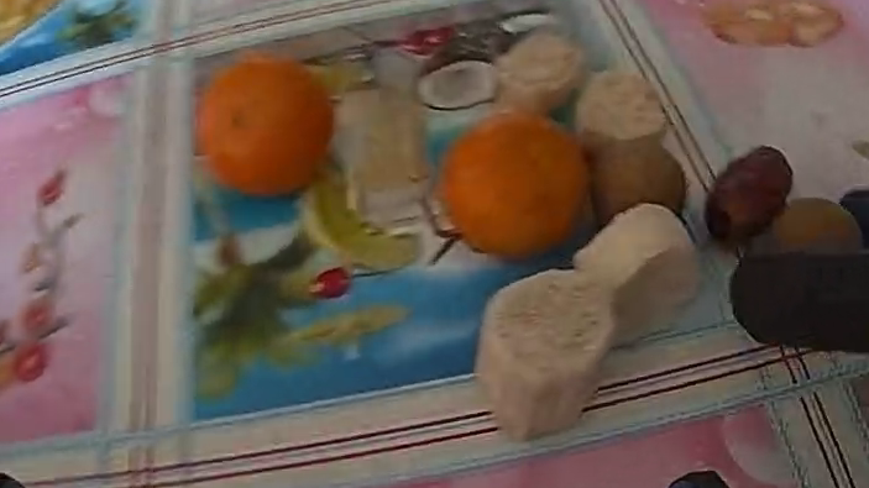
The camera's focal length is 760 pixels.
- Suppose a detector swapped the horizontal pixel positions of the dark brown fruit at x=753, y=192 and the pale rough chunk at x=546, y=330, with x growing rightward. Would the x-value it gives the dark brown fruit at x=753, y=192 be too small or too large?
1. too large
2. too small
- 2. too small
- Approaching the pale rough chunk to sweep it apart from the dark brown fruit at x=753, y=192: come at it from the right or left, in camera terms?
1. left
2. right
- 2. right
